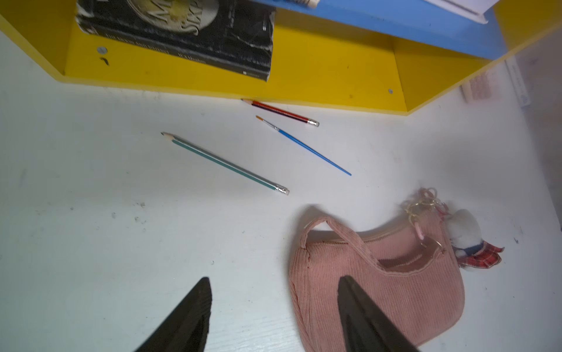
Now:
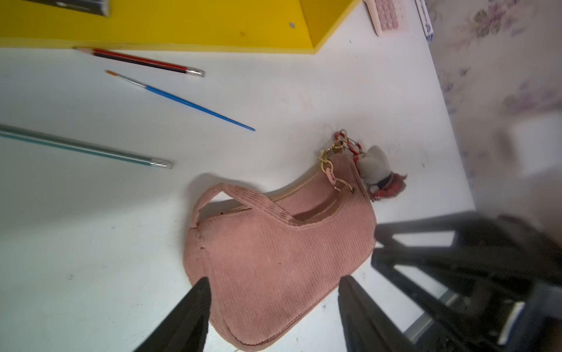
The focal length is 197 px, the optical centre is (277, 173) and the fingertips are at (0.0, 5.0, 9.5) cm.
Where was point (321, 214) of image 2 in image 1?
[404, 265]
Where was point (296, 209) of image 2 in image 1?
[382, 254]
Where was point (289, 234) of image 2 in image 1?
[374, 276]
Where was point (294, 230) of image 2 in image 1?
[379, 274]
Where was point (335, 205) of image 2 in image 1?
[421, 261]
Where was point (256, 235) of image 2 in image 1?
[346, 270]
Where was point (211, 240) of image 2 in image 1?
[316, 262]
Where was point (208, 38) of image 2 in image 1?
[326, 98]
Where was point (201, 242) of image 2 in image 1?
[309, 262]
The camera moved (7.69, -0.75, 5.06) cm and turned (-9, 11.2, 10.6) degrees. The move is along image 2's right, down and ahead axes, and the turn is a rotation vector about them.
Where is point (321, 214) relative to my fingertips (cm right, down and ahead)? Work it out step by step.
Same point in image 1: (404, 265)
Lens distortion: small
Without the rotation = (404, 265) rotated by (9, -11.2, -10.6) degrees = (360, 205)
Parallax in x = 360 - 321 = 39 px
Pixels from centre = 360 - 277 = 83 px
Depth = (focal length × move right - pixels from centre × move ahead) / parallax = (197 × 7.69 - 83 × 5.06) / 39 = (1514.93 - 419.98) / 39 = 1094.95 / 39 = 28.1 cm
Right of the camera ≈ 6.2 cm
Down from the camera ≈ 5.4 cm
From the fingertips = (right, down, depth) - fingertips = (6.2, 5.4, 28.1) - (0.0, 5.0, 9.5) = (6.2, 0.4, 18.6) cm
Would closing now pinch that exact spot? no
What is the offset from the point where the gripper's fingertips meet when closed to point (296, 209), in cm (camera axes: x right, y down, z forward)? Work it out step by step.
Same point in image 1: (382, 254)
Lens distortion: small
Without the rotation = (382, 254) rotated by (9, -11.2, -10.6) degrees = (342, 200)
Parallax in x = 342 - 296 = 46 px
Pixels from centre = 342 - 277 = 65 px
Depth = (focal length × move right - pixels from centre × move ahead) / parallax = (197 × 7.69 - 65 × 5.06) / 46 = (1514.93 - 328.9) / 46 = 1186.03 / 46 = 25.8 cm
Right of the camera ≈ 2.5 cm
Down from the camera ≈ 4.3 cm
From the fingertips = (right, down, depth) - fingertips = (2.5, 4.3, 25.8) - (0.0, 5.0, 9.5) = (2.5, -0.7, 16.3) cm
Would closing now pinch that exact spot? no
